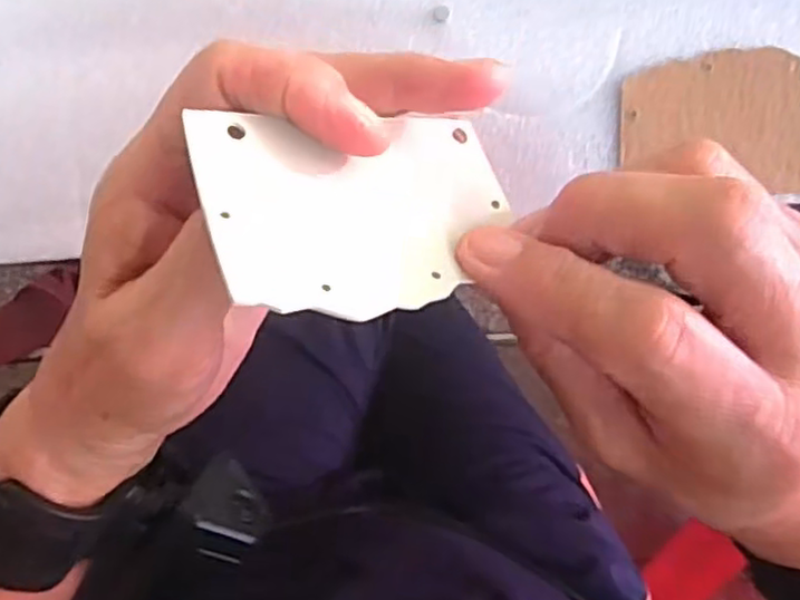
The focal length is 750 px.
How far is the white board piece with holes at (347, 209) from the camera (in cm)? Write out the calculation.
Edges: (200, 205), (511, 214)
Real span ≈ 7.5 cm
Span in pixels = √((511 - 200)² + (214 - 205)²) = 311 px
Depth = focal length × real span / span in pixels = 750 × 7.5 / 311 = 18.1 cm
